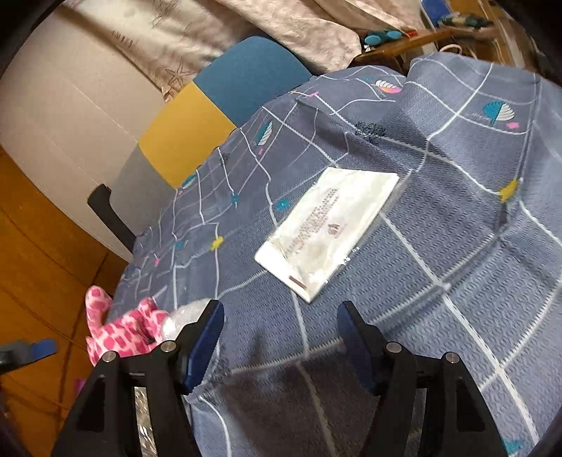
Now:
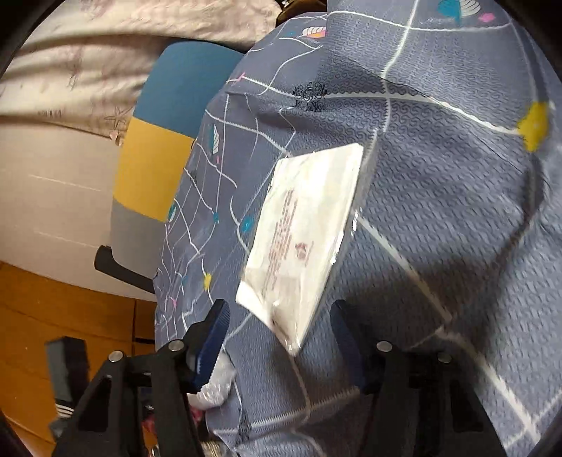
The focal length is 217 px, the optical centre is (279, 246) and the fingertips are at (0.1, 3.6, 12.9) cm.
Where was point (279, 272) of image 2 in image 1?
[308, 241]
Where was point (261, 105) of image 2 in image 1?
[328, 123]
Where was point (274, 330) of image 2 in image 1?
[290, 283]
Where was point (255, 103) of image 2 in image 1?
[323, 119]
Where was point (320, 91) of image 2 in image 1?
[380, 132]
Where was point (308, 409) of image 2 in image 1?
[307, 354]
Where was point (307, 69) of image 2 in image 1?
[373, 112]
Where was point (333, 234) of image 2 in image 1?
[363, 223]
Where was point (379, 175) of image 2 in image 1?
[405, 195]
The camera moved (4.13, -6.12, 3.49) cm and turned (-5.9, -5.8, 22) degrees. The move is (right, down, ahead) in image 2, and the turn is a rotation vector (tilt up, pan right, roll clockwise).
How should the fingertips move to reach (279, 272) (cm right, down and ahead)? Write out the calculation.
Same point in image 1: (308, 241)
Lens distortion: small
Without the rotation = (308, 241) rotated by (5.9, 5.8, -22) degrees = (322, 204)
Disparity in y = 204 - 272 = -68 px
Pixels from centre = 204 - 246 = -42 px
Depth = (focal length × move down - pixels from centre × move ahead) / disparity = (217 × (-6.12) - (-42) × 3.49) / (-68) = (-1328.04 - (-146.58)) / (-68) = -1181.46 / (-68) = 17.4 cm
Right of the camera = (x - centre x) × depth / focal length = (279 - 279) × 17.4 / 217 = 0.0 cm
Down from the camera = (y - centre y) × depth / focal length = (272 - 246) × 17.4 / 217 = 2.1 cm
From the fingertips = (right, down, depth) - fingertips = (0.0, 2.1, 17.4) - (0.1, 3.6, 12.9) = (-0.1, -1.5, 4.5) cm
If I closed now, would that point be between the fingertips? no
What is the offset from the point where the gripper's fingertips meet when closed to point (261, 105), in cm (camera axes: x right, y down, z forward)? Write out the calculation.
Same point in image 1: (328, 123)
Lens distortion: too large to triangulate
Depth by eye ≈ 22.7 cm
Right of the camera ≈ -2.2 cm
Down from the camera ≈ -17.4 cm
From the fingertips = (right, down, depth) - fingertips = (-2.2, -17.4, 22.7) - (0.1, 3.6, 12.9) = (-2.3, -21.0, 9.8) cm
If I closed now, would that point be between the fingertips? no
